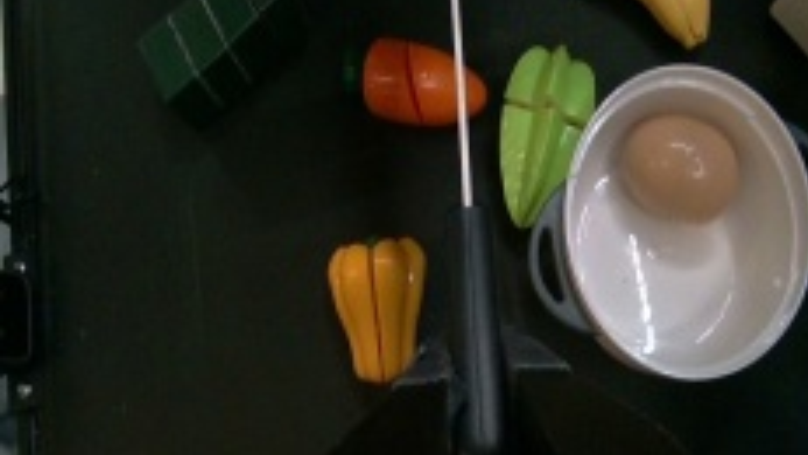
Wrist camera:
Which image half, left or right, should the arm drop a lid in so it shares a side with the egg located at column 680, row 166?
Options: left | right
right
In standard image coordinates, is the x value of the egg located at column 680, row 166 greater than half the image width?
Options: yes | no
yes
